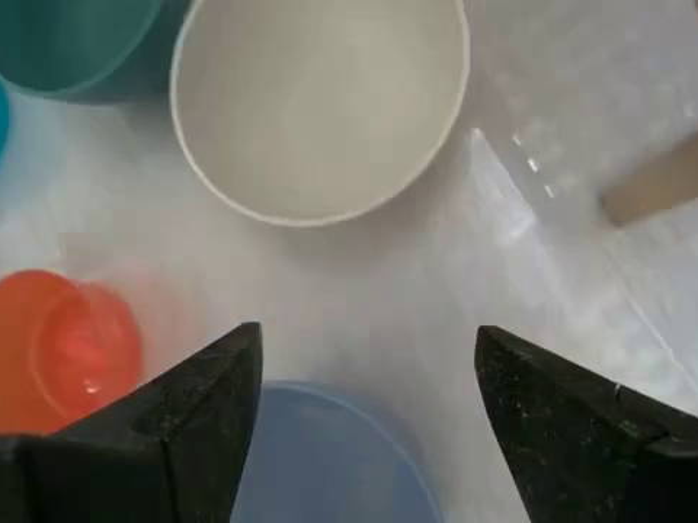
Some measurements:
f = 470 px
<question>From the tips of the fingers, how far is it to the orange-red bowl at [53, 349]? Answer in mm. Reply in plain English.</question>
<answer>Measured at the fingertips, my distance to the orange-red bowl is 318 mm.</answer>
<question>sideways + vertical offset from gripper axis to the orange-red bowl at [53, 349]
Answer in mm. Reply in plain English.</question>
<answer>The in-plane displacement from the gripper axis to the orange-red bowl at [53, 349] amounts to 213 mm left and 122 mm down.</answer>
